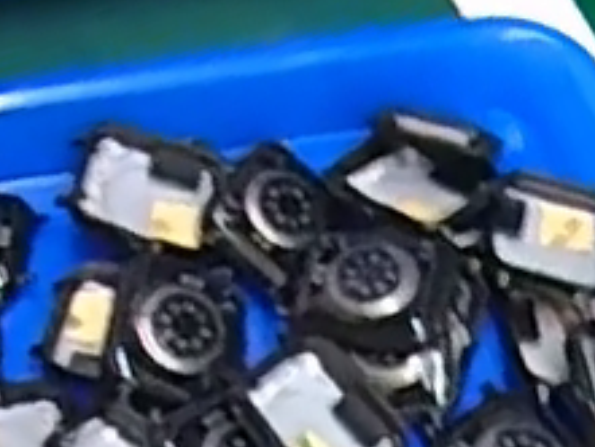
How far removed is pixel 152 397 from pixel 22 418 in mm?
36

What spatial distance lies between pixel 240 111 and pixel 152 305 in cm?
8.4

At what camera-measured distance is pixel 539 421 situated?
0.402 meters

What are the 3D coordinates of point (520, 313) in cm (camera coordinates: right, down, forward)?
(6.4, 2.6, 43.3)

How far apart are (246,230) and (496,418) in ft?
0.284

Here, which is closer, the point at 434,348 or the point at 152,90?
the point at 434,348

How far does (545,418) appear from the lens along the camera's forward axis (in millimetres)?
403

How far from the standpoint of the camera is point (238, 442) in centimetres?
38.1

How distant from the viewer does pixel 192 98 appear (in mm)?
454

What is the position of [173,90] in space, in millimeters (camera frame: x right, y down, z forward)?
(-37, -40, 450)

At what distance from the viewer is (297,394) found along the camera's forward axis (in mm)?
394

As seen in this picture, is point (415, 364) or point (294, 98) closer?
point (415, 364)

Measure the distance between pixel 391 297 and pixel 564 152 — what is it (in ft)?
0.358

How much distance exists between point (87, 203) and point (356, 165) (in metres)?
0.081

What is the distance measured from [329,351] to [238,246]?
44mm

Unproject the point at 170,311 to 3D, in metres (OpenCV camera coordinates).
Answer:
(-0.034, 0.023, 0.403)

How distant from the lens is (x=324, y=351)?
1.312 ft

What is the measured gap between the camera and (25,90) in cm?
44.0

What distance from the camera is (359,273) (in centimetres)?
41.2

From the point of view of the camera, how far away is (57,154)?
0.450 meters
